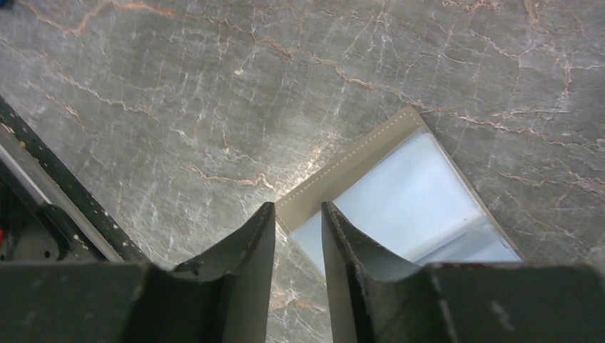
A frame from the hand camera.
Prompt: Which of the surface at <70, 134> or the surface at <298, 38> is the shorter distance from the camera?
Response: Looks like the surface at <298, 38>.

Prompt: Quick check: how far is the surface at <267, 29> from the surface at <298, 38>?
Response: 2.5 cm

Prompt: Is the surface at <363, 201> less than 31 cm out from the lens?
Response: Yes

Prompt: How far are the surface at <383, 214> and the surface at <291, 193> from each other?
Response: It comes to 6.6 cm.

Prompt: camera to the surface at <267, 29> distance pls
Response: I'd estimate 22.2 cm.

